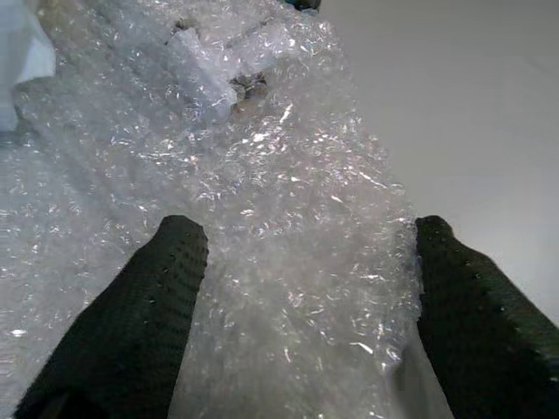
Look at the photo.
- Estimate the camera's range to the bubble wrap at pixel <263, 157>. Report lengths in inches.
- About 4.4 inches.
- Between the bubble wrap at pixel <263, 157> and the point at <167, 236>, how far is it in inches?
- About 1.7 inches.
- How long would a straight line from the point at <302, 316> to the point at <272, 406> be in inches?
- About 0.8 inches.
